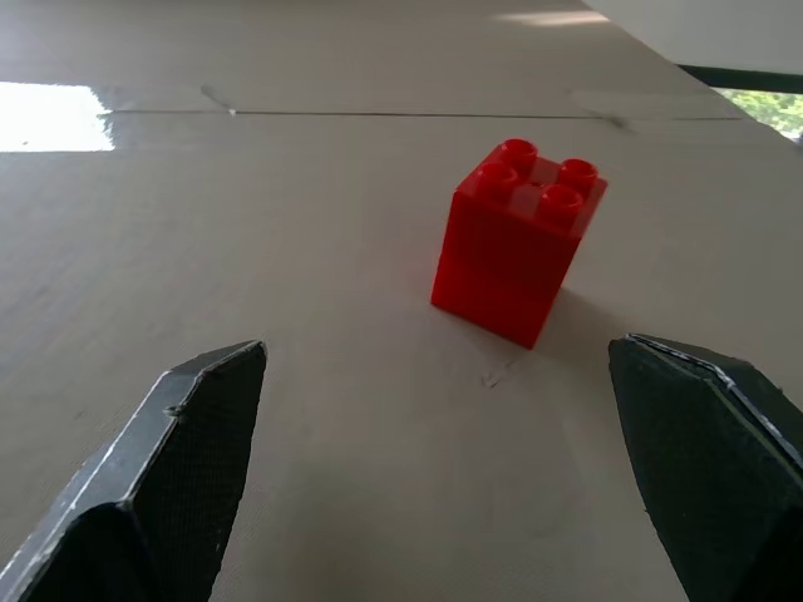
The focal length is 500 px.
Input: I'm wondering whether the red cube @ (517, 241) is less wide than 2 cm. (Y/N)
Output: N
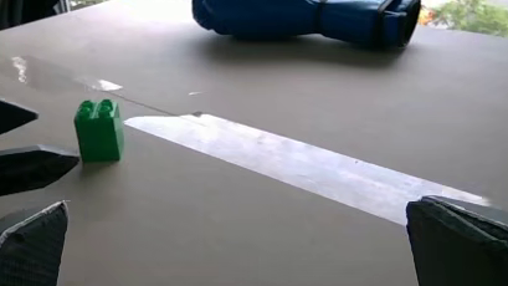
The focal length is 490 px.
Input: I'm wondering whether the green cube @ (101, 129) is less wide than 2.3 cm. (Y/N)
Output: N
